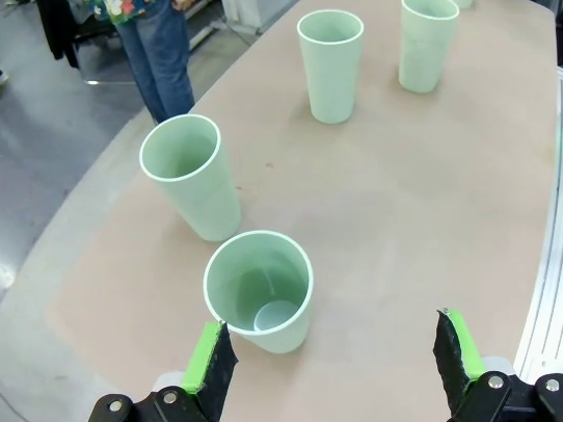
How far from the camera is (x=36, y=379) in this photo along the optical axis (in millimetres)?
1296

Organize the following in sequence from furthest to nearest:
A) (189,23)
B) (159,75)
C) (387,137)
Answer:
(189,23)
(159,75)
(387,137)

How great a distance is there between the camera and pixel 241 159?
1.845 ft

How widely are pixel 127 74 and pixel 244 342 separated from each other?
7.424 feet

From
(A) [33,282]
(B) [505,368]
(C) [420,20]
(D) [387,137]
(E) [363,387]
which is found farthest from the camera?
(A) [33,282]

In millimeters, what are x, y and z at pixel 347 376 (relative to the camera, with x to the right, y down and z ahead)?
(73, 186, 391)

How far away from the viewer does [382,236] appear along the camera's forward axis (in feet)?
1.552

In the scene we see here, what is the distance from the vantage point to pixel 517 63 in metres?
0.625

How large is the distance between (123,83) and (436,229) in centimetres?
223.9

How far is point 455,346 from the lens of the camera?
104mm

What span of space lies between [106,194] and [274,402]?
1635 millimetres

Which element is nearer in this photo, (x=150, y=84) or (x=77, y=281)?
(x=77, y=281)

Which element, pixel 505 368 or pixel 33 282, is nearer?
pixel 505 368

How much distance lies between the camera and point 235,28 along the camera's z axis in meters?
2.291

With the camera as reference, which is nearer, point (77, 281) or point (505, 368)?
point (505, 368)

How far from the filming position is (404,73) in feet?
1.906

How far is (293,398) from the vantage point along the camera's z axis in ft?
1.263

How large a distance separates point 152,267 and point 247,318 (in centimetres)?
16.5

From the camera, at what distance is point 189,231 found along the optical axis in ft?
1.670

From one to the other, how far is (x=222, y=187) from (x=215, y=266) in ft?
0.403

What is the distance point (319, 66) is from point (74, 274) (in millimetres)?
457

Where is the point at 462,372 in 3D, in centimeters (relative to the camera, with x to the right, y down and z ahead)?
(5.1, 4.6, 9.2)

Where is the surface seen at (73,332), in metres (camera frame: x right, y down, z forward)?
(-0.289, 0.166, 0.448)
